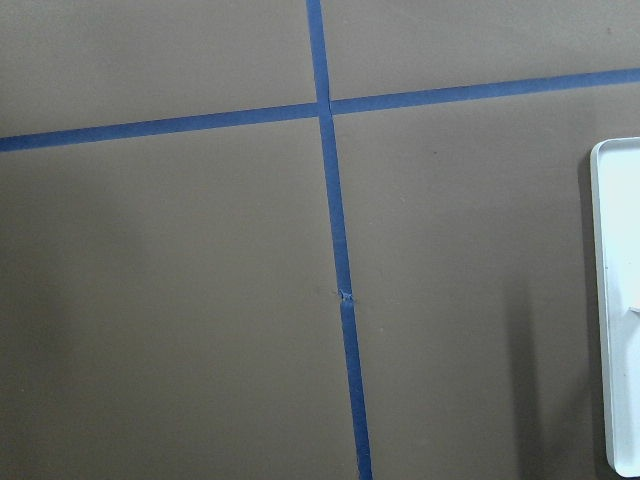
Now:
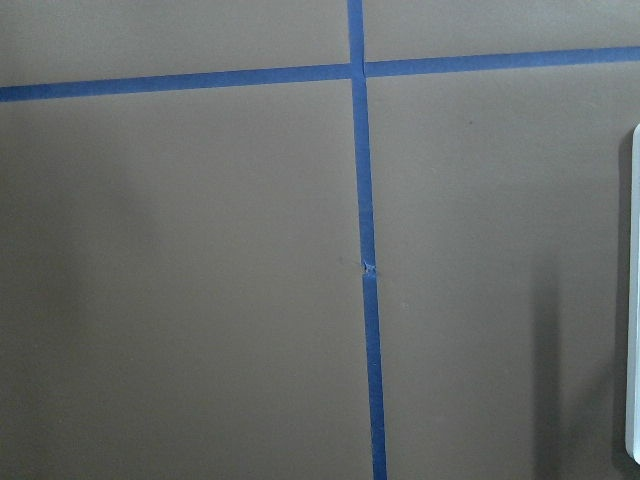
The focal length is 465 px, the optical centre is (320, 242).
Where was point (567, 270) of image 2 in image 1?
[537, 289]
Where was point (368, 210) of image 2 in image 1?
[342, 241]
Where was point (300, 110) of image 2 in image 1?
[271, 148]
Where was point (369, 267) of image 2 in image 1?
[346, 296]
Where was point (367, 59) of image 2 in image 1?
[333, 98]
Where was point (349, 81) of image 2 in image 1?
[317, 119]
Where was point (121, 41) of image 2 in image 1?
[97, 91]
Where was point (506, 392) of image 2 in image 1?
[487, 412]
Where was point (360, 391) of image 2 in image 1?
[344, 418]
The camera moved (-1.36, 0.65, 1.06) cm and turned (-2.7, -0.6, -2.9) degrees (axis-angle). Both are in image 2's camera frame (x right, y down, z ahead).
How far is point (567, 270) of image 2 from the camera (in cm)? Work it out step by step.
Same point in image 1: (537, 289)
Lens distortion: small
Corrected for the turn = (537, 289) rotated by (2.7, 0.6, 2.9) degrees = (540, 278)
Parallax in x = 540 - 567 = -27 px
Pixels from centre = 540 - 320 = 220 px
Depth = (focal length * move right - pixels from centre * move ahead) / parallax = (465 * (-1.36) - 220 * 1.06) / (-27) = (-632.4 - 233.2) / (-27) = -865.6 / (-27) = 32.1 cm
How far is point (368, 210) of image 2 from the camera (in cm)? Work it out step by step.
Same point in image 1: (342, 241)
Lens distortion: small
Corrected for the turn = (342, 241) rotated by (2.7, 0.6, 2.9) degrees = (347, 220)
Parallax in x = 347 - 368 = -21 px
Pixels from centre = 347 - 320 = 27 px
Depth = (focal length * move right - pixels from centre * move ahead) / parallax = (465 * (-1.36) - 27 * 1.06) / (-21) = (-632.4 - 28.62) / (-21) = -661.02 / (-21) = 31.5 cm
